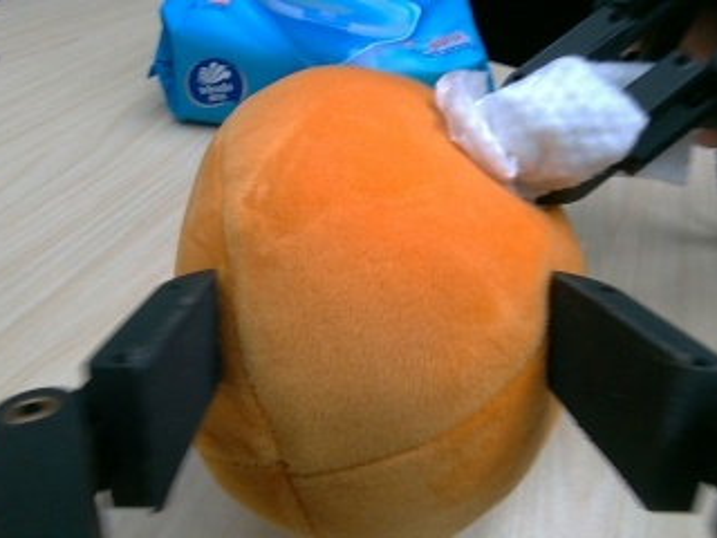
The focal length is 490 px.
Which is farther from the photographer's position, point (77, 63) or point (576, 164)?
point (77, 63)

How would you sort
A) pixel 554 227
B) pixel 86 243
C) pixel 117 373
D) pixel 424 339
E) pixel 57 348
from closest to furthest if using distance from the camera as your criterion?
pixel 117 373 < pixel 424 339 < pixel 554 227 < pixel 57 348 < pixel 86 243

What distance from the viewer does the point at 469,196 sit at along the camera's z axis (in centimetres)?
10.8

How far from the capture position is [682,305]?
0.244 meters

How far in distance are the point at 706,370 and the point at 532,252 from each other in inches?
1.46

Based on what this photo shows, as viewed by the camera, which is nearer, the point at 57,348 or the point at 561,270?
the point at 561,270

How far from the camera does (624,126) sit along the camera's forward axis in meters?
0.103

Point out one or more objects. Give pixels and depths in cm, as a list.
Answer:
- wipe (547, 119): 10.6 cm
- ball (368, 312): 8.0 cm

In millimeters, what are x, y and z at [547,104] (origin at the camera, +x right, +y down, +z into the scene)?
(41, -35, 106)

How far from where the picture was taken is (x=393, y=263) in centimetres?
8.2

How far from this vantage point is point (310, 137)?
0.090 m

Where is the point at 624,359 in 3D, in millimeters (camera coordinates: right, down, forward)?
(41, 14, 76)

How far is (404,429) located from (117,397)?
0.143 ft

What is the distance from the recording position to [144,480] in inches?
2.54

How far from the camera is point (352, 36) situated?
0.921 ft

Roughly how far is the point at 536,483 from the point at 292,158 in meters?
0.146

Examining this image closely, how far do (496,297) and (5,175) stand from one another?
27.8 centimetres

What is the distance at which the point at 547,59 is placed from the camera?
0.418 ft
